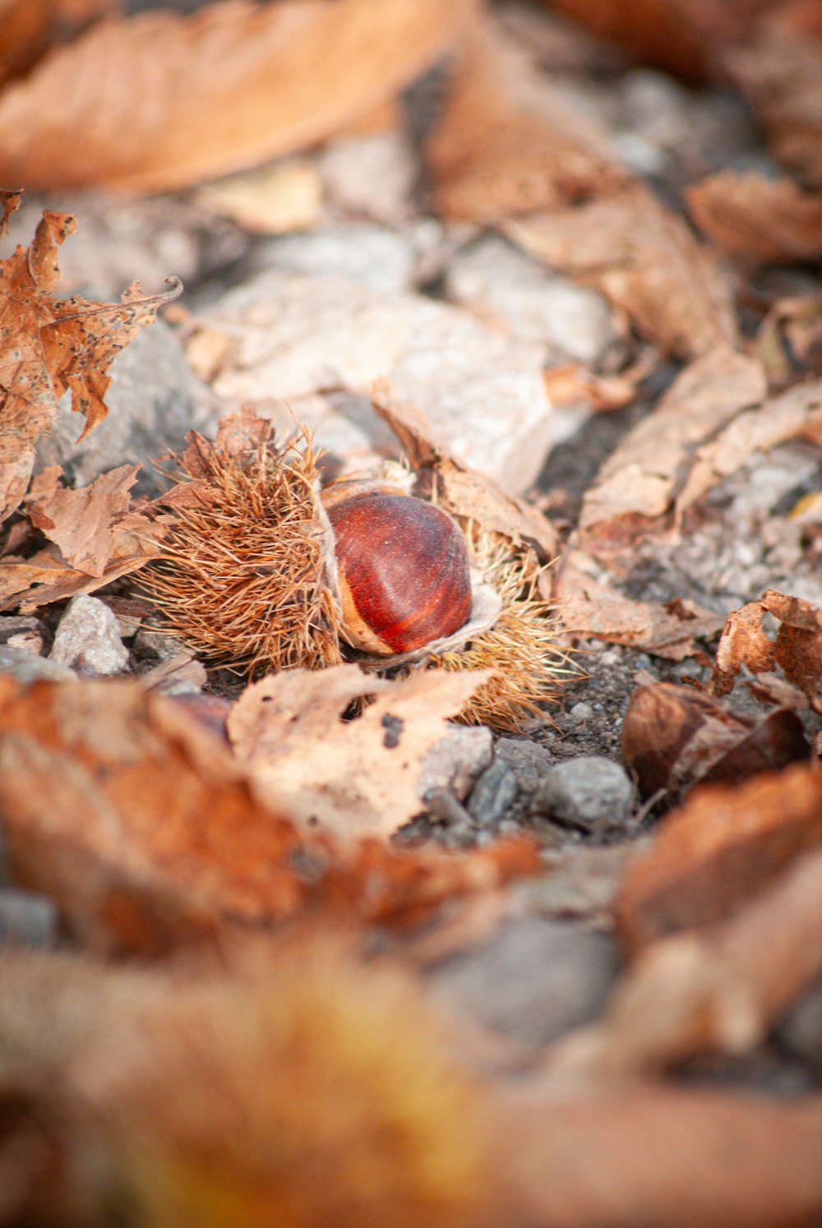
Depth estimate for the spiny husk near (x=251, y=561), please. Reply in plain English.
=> 0.240 m, roughly.
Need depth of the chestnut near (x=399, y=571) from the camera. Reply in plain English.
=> Somewhere near 0.236 m.
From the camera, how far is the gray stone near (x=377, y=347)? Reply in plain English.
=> It's about 0.312 m away.
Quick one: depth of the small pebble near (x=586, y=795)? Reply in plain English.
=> The depth is 0.206 m.
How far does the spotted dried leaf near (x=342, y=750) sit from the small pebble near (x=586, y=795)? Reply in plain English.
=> Around 0.038 m, point to point.
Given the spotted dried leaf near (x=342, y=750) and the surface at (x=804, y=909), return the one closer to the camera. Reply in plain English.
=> Looks like the surface at (x=804, y=909).
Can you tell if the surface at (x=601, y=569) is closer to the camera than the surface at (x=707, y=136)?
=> Yes.
